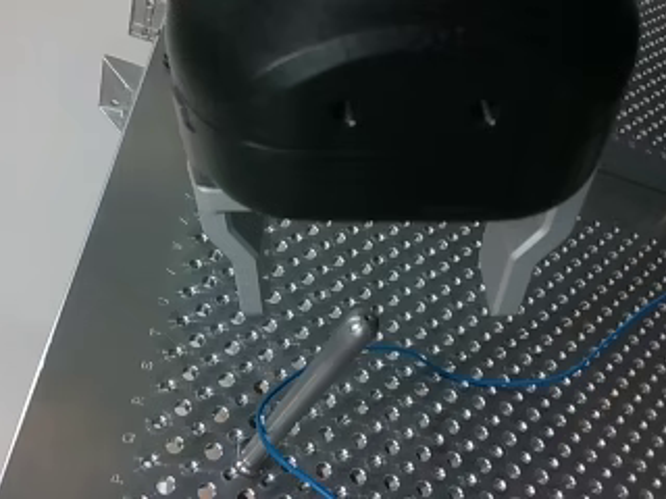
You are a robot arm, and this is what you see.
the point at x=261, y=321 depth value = 38 cm
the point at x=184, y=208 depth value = 40 cm
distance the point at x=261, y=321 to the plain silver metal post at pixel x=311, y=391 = 14 cm
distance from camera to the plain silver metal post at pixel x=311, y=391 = 24 cm
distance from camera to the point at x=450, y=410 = 39 cm
